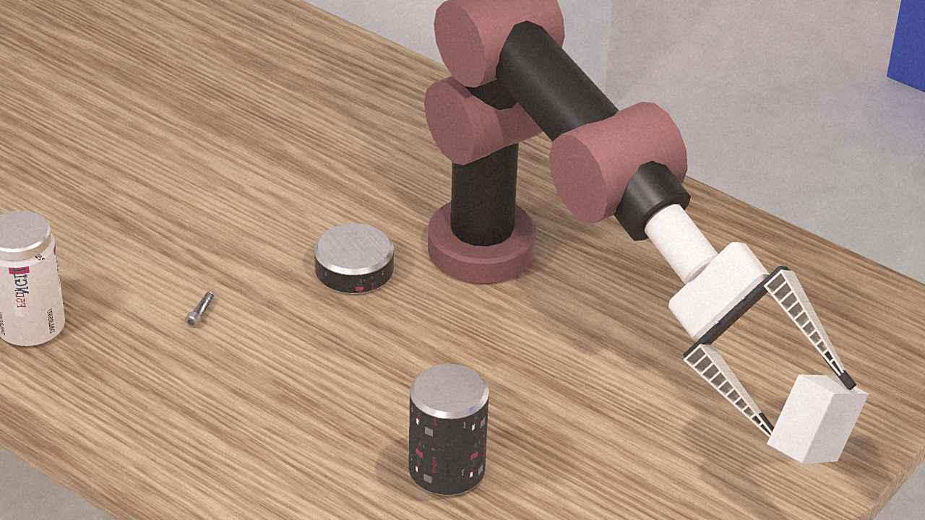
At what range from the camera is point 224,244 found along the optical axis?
2.25 meters

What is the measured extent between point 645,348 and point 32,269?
2.062 ft

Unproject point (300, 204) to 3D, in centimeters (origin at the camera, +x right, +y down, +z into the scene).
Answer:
(-18.2, -6.3, 231.0)

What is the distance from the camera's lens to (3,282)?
2057 mm

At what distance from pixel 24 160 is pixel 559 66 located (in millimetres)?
706

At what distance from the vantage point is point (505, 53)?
2007 mm

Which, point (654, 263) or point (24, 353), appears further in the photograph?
point (654, 263)

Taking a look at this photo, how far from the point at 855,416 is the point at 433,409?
0.38 meters

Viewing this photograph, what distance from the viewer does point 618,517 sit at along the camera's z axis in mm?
1955

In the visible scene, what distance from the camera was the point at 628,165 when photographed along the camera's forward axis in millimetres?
1911

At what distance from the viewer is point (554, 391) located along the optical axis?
2.09 metres

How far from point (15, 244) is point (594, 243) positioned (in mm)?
630

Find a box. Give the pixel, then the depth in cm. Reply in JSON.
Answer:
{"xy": [817, 419], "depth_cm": 179.4}

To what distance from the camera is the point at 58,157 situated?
2.36 m

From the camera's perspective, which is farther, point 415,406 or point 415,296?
point 415,296

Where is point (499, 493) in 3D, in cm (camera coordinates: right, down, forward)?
(3.6, 22.4, 197.4)

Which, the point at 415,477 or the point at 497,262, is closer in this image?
the point at 415,477

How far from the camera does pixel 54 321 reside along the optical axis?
2.11 metres
